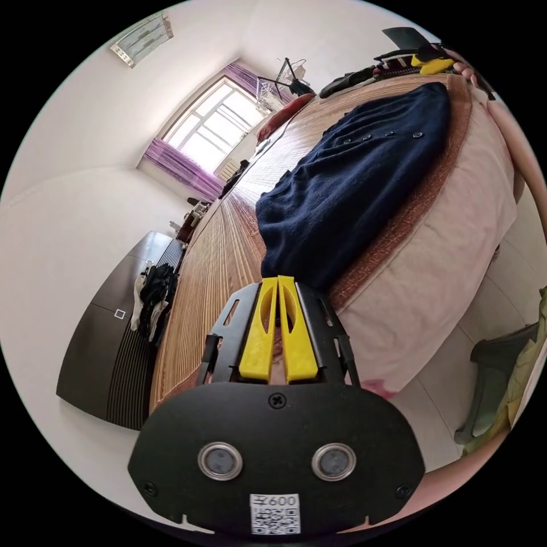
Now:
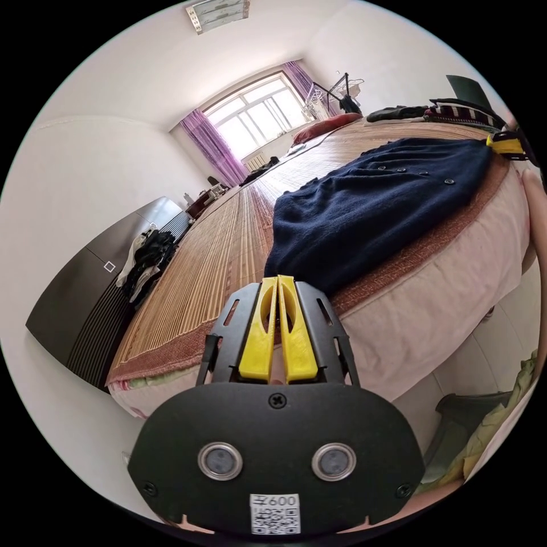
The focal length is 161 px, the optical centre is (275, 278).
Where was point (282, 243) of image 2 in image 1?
[272, 245]
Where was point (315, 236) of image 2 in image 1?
[301, 231]
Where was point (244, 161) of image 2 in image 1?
[217, 173]
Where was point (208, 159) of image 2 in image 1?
[181, 182]
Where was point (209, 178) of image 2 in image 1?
[189, 199]
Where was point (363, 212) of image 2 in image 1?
[340, 194]
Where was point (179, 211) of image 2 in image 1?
[169, 240]
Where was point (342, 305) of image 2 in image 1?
[344, 292]
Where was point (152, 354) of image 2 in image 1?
[184, 384]
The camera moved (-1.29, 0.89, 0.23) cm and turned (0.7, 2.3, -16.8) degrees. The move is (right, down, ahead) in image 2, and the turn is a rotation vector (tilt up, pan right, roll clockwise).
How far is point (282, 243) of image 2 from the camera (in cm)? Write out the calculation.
Same point in image 1: (272, 245)
Lens distortion: small
Corrected for the turn = (272, 245) rotated by (-0.7, -2.3, 16.8) degrees = (275, 247)
Shift in x = 275 − 282 = -7 px, too small to triangulate
Depth by eye ≈ 25.8 cm
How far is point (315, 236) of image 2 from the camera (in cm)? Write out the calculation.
Same point in image 1: (301, 231)
Lens distortion: small
Corrected for the turn = (301, 231) rotated by (-0.7, -2.3, 16.8) degrees = (306, 242)
Shift in x = 306 − 315 = -9 px, too small to triangulate
Depth by eye ≈ 20.4 cm
